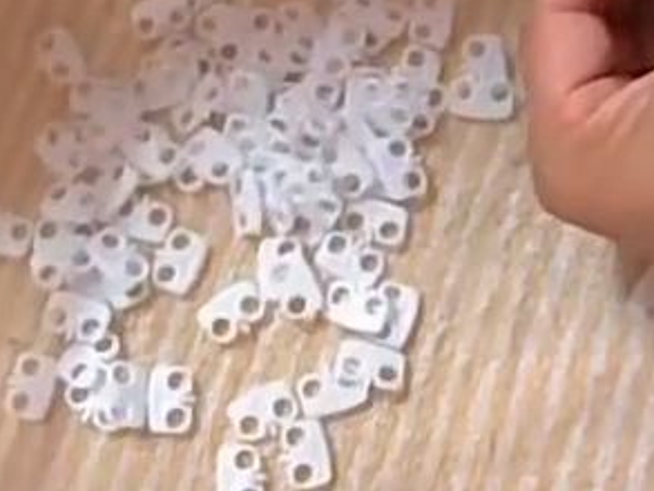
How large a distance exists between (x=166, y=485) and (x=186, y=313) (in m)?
0.047

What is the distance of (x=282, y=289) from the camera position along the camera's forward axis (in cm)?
34.9

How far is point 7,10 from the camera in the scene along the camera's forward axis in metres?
0.373

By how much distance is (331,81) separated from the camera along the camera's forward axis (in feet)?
1.187

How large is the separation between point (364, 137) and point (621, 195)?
8.8 centimetres

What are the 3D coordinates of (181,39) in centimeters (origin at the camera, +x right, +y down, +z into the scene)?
(-4.3, -6.1, 36.6)

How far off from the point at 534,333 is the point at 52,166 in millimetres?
145

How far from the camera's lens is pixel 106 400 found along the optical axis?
13.33 inches

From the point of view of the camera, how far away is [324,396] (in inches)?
13.43

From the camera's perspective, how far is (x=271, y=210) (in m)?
0.351

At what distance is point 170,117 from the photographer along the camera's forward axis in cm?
36.0

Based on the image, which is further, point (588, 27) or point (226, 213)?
point (226, 213)

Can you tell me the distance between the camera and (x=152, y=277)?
0.349 metres

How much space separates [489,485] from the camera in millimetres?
338

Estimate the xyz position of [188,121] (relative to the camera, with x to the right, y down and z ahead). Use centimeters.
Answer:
(-4.0, -3.6, 35.9)

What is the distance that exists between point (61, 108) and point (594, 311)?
0.535 ft

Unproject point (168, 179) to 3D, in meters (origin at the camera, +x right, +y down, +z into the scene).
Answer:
(-0.045, -0.019, 0.356)

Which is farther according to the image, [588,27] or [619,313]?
[619,313]

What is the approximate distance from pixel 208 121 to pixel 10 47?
0.218 feet

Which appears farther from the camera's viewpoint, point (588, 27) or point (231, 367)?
point (231, 367)

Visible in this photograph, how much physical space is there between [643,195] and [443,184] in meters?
0.080
